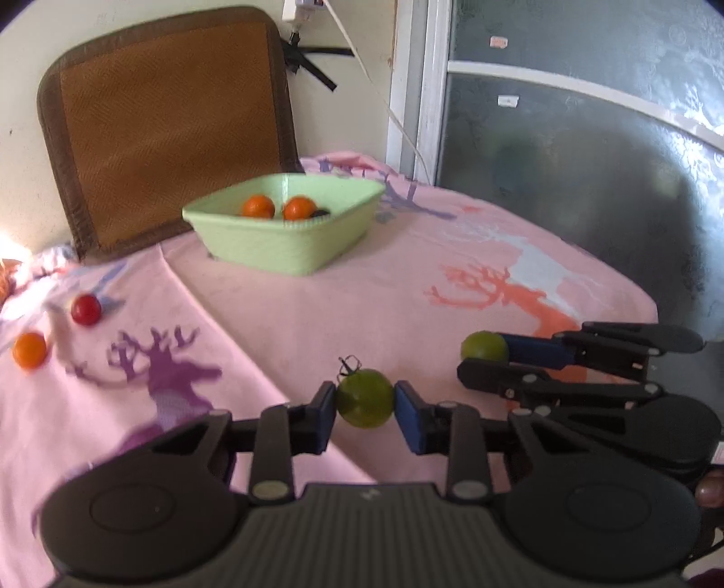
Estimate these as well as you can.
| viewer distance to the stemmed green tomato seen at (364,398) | 13.7 centimetres |
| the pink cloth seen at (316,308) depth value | 24.8 centimetres |
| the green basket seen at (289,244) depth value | 25.6 centimetres |
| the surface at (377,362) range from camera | 20.7 centimetres |
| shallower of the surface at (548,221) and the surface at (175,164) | the surface at (175,164) |
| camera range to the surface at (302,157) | 56.5 centimetres |
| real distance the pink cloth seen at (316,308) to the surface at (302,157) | 43.2 centimetres |
